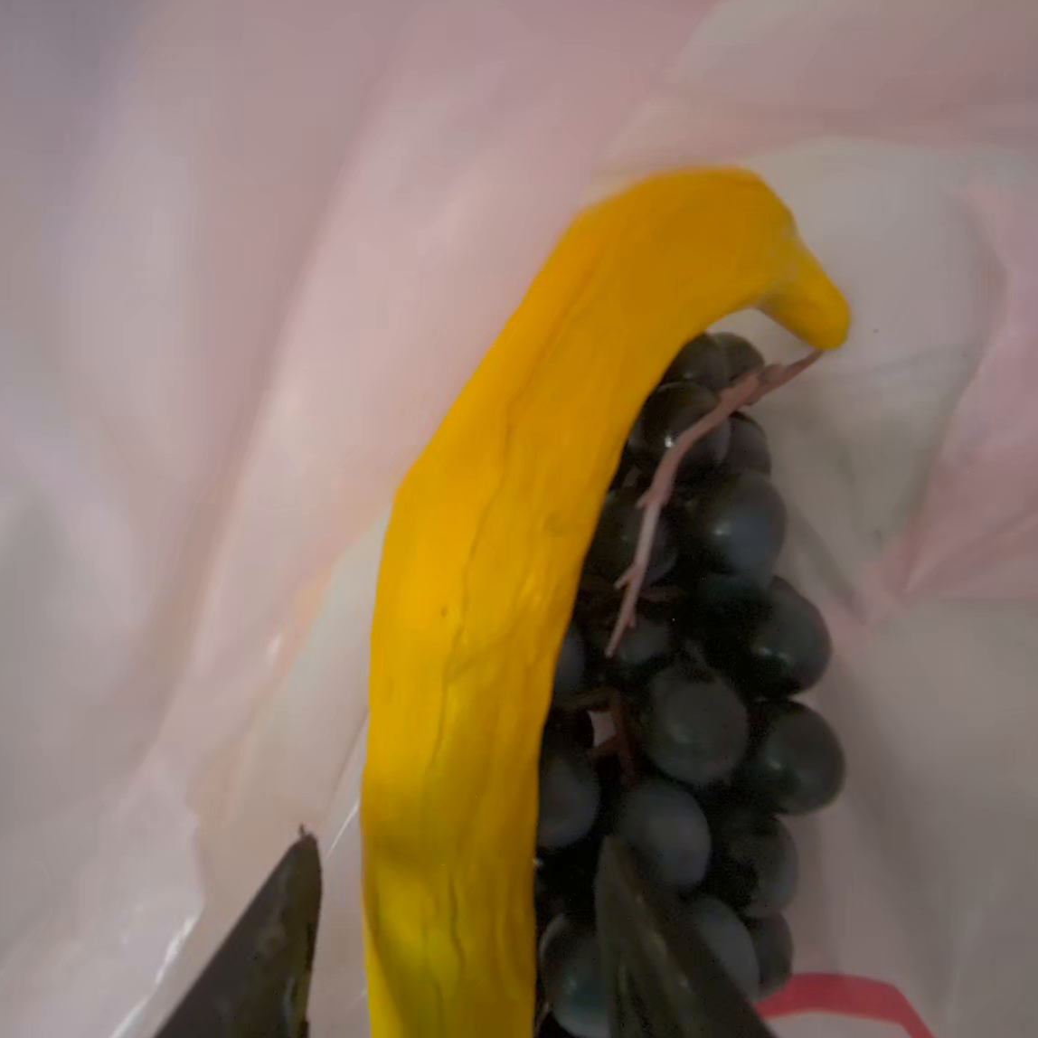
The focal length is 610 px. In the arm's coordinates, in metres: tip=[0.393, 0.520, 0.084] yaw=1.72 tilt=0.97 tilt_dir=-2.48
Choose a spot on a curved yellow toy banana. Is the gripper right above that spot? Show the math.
Curved yellow toy banana: at (460, 979)
Spot straight below the gripper: (463, 867)
Offset right in the image ~ 0.005 m
Offset up in the image ~ -0.012 m
Image right, in the arm's axes = (cos(yaw), sin(yaw)) = (cos(1.72), sin(1.72)) = (-0.149, 0.989)
Image up, in the arm's axes = (-sin(yaw), cos(yaw)) = (-0.989, -0.149)
Move = offset right * image right + offset up * image up = 0.005 * (-0.149, 0.989) + (-0.012) * (-0.989, -0.149) = (0.011, 0.007) m
Target = tip + move = (0.393, 0.520) + (0.011, 0.007) = (0.404, 0.527) m
Length of the move = sqrt(0.011**2 + 0.007**2) = 0.013 m
Lined up (within 0.02 m)? 0.013 < 0.02, so yes
